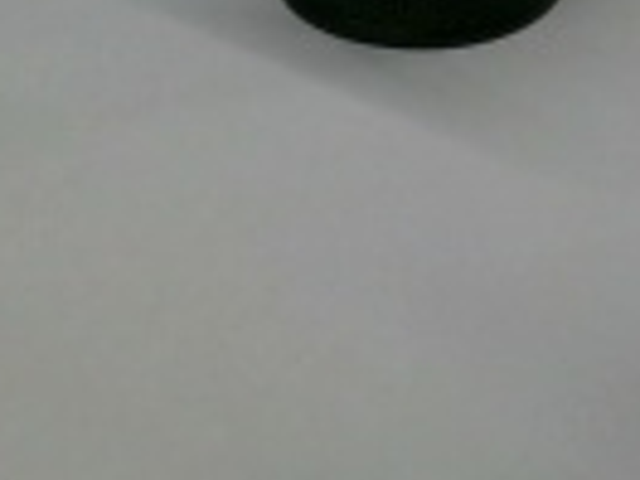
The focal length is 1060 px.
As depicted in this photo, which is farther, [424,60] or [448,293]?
[424,60]

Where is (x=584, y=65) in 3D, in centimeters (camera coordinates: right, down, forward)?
(6.8, -4.5, 26.8)

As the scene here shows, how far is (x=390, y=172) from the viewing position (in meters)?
0.241

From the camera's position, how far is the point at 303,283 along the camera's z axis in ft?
0.712

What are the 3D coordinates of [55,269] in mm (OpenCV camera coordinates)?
(-55, 6, 224)

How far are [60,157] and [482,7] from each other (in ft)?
0.372

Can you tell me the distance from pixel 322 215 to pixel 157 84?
0.067 metres

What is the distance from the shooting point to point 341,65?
0.274 metres

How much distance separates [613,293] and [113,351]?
10.0 centimetres

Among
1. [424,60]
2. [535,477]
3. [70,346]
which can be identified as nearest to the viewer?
[535,477]

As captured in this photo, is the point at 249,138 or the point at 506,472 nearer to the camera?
the point at 506,472

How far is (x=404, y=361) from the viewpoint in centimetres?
20.1

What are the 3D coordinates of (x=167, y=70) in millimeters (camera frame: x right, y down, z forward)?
(-39, -44, 277)

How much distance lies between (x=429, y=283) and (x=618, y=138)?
66 millimetres

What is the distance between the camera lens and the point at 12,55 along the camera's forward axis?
286mm

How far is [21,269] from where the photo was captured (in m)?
0.225

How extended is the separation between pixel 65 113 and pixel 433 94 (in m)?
0.092

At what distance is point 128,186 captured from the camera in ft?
0.799

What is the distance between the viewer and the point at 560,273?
21.5 centimetres

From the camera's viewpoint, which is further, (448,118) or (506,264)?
(448,118)

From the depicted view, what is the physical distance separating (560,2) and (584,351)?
12.8 centimetres

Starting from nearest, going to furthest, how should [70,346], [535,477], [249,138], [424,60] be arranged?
[535,477] → [70,346] → [249,138] → [424,60]

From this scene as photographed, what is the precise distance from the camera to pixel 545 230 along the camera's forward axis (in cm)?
22.5
